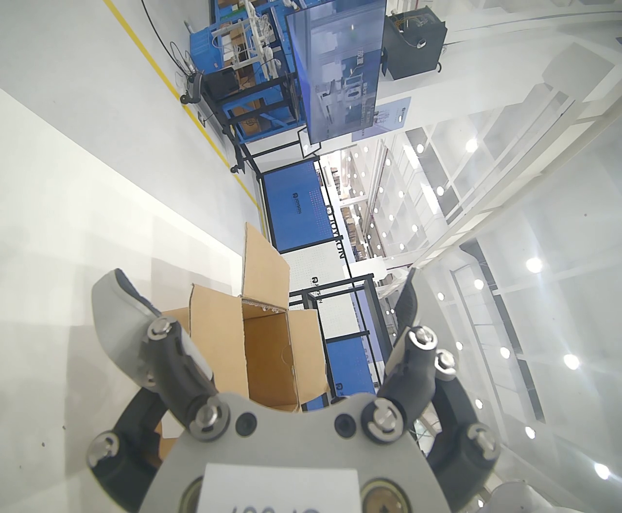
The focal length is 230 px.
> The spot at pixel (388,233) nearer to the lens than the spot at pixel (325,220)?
No.
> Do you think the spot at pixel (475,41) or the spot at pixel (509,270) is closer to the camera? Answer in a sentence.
The nearer one is the spot at pixel (475,41).
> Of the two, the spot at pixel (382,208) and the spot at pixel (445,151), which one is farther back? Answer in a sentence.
The farther one is the spot at pixel (382,208).
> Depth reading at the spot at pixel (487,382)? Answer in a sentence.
It's 4.70 m away.
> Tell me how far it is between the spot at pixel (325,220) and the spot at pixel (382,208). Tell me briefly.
roughly 2.94 m
